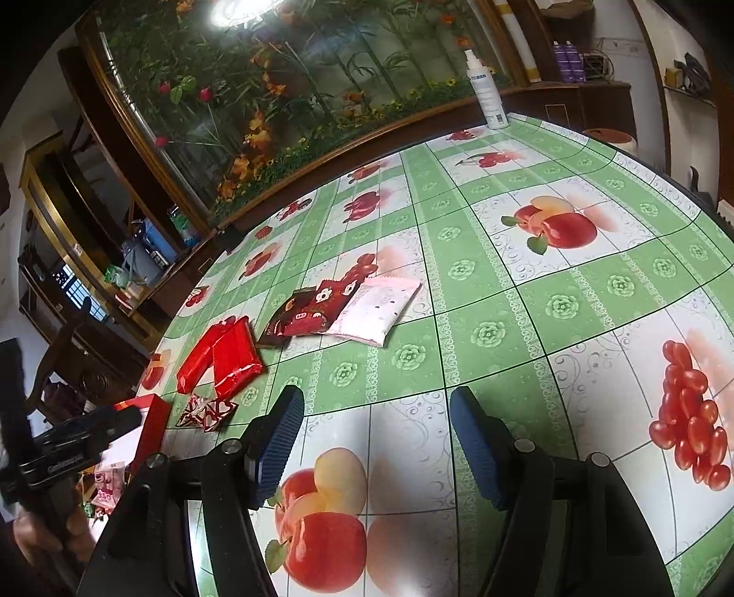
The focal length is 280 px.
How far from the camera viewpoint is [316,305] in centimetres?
23.3

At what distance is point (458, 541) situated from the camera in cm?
9.3

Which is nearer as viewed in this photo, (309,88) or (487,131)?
(487,131)

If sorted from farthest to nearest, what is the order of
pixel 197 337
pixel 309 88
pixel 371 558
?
pixel 309 88
pixel 197 337
pixel 371 558

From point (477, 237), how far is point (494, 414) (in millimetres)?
157

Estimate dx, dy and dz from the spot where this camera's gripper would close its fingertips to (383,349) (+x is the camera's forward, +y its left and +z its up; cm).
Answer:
(6.3, -0.5, 1.4)

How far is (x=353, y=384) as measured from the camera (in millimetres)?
184

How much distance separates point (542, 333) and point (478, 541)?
0.381 feet

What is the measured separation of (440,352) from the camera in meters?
0.171

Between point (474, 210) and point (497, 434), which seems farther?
point (474, 210)

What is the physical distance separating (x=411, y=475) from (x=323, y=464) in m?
0.056

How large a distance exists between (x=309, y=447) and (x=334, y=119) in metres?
1.323

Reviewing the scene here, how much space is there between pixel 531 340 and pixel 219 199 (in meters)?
1.585

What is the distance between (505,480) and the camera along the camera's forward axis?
0.202 feet

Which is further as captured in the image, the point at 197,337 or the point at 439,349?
the point at 197,337

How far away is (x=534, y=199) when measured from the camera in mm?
226

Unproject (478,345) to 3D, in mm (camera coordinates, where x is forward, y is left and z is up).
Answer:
(160, -62, -17)

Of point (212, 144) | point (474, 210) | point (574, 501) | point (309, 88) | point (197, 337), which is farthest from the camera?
point (212, 144)

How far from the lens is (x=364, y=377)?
0.184 meters

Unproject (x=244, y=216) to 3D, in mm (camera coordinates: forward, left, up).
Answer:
(1262, 660, 506)

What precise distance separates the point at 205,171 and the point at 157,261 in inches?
27.97

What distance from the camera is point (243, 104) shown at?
92.6 cm

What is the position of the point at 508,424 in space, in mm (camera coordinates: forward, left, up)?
(121, -66, -53)

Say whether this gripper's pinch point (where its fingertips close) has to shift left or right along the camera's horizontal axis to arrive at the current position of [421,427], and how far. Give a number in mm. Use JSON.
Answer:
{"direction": "right", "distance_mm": 24}

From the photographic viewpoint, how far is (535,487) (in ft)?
0.176

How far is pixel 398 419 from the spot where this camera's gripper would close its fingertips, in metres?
0.034

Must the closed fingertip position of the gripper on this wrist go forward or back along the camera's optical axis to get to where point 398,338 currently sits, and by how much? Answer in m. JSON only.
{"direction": "forward", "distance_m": 0.064}
